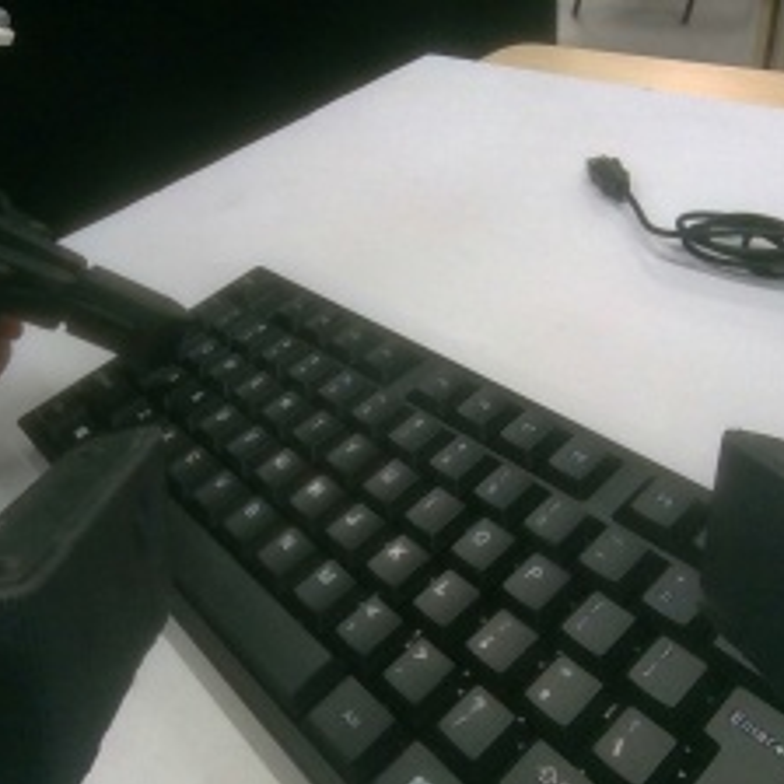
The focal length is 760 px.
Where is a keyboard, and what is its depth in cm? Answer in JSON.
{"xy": [435, 551], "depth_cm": 21.4}
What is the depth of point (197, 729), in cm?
20.9
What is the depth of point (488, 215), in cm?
38.6
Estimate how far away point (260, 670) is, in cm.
19.8
